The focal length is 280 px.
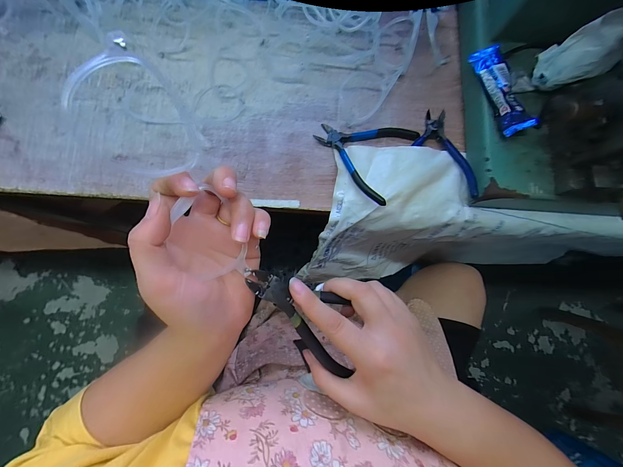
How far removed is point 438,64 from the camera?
0.366 m

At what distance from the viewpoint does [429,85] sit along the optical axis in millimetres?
368

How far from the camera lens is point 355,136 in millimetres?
340

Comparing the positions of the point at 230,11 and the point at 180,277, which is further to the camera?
the point at 230,11

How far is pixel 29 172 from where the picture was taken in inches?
12.69

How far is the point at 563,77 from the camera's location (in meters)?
0.297

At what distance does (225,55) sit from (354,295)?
1.149 feet

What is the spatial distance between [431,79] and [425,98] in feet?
0.099

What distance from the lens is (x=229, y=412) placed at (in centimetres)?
21.5

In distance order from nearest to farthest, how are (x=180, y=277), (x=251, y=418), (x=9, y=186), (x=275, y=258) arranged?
(x=180, y=277) < (x=251, y=418) < (x=9, y=186) < (x=275, y=258)

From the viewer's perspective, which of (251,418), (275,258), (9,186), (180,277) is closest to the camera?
(180,277)

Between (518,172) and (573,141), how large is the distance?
51 millimetres

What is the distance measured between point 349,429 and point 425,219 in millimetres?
234

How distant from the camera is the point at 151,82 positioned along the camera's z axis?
35.2 cm

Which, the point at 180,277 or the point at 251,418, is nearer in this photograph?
the point at 180,277

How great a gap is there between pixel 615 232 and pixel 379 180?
0.314 metres

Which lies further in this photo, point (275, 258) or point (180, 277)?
point (275, 258)

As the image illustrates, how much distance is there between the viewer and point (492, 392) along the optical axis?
1.026 m

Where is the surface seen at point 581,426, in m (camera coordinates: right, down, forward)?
(0.988, 0.708, 1.010)

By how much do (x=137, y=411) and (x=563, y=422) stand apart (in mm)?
1420

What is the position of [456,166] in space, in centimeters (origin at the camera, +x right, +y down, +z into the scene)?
(17.7, -8.2, 33.8)

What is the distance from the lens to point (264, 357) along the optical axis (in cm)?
33.5

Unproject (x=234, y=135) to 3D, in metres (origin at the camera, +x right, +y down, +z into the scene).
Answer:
(-0.096, -0.122, 0.343)
